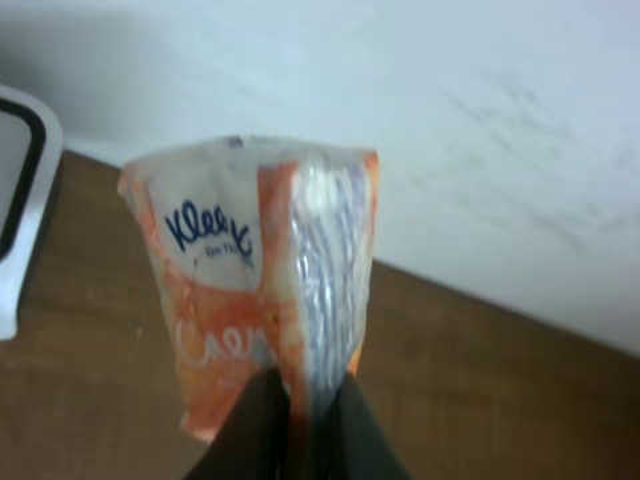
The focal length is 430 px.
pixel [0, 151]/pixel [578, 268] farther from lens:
pixel [578, 268]
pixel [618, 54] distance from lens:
19.8 centimetres
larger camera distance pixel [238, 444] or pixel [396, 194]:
pixel [396, 194]
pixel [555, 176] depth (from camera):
27.7 centimetres
